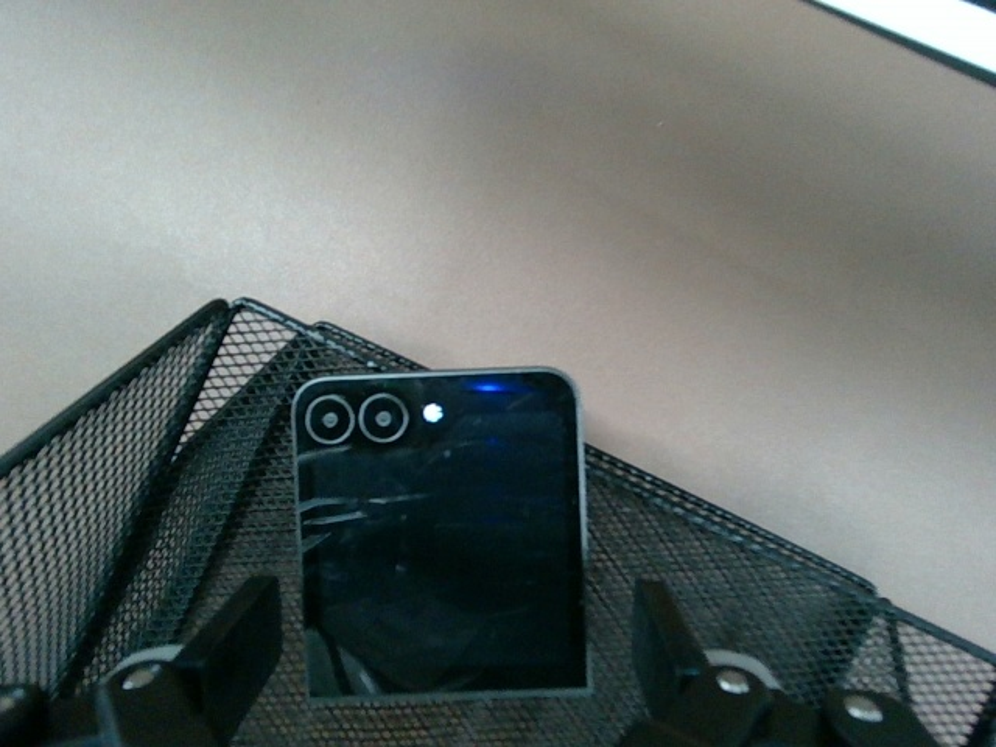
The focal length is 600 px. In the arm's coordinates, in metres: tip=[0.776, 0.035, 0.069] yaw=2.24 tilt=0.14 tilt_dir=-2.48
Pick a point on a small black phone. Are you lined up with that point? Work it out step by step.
Small black phone: pixel (441, 533)
Where the gripper would land: (462, 595)
Offset right in the image ≈ -0.004 m
Offset up in the image ≈ 0.020 m
Image right, in the arm's axes = (cos(yaw), sin(yaw)) = (cos(2.24), sin(2.24)) = (-0.620, 0.784)
Image up, in the arm's axes = (-sin(yaw), cos(yaw)) = (-0.784, -0.620)
Move = offset right · image right + offset up · image up = -0.004 · (-0.620, 0.784) + 0.020 · (-0.784, -0.620) = (-0.013, -0.016) m
New position = tip + move = (0.776, 0.035) + (-0.013, -0.016) = (0.763, 0.019) m
Length of the move = √((-0.013)² + (-0.016)²) = 0.021 m
Lined up (within 0.02 m)? 0.021 ≥ 0.02, so no
